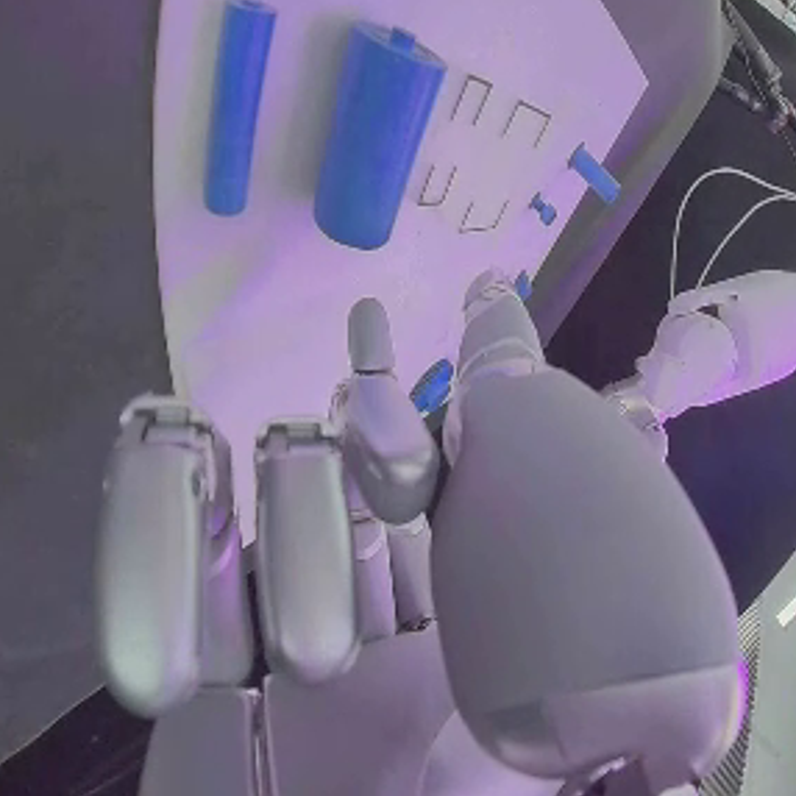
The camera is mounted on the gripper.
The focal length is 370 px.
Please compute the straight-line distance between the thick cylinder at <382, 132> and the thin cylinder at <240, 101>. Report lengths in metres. Around 0.043 metres, point to point.
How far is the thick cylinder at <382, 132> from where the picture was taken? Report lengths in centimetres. About 10.2 centimetres from the camera.
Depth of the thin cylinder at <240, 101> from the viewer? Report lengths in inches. It's 3.2 inches away.
